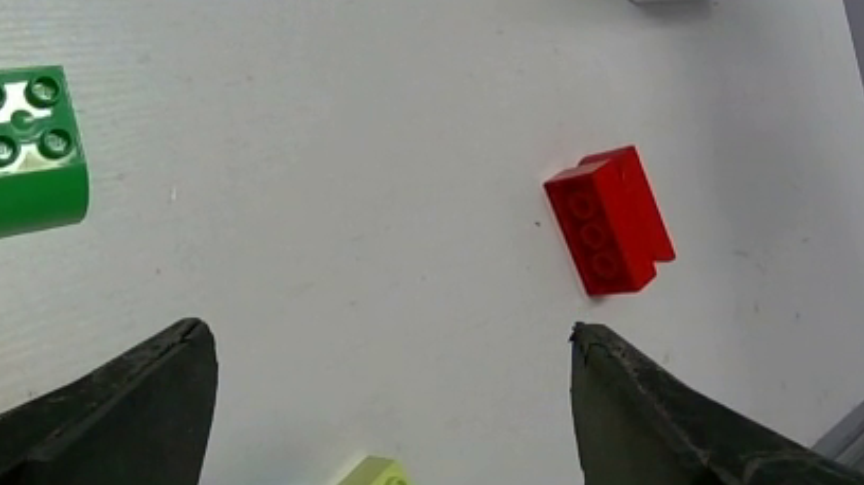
**Question:** The camera is staying still. Which way should the green brick @ (15, 128) move so it's centred from side to side in the photo?
**Answer:** Right.

**Question:** Will the fingertips stop short of the green brick @ (15, 128) if the gripper is pushed forward 5.5 inches?
**Answer:** No.

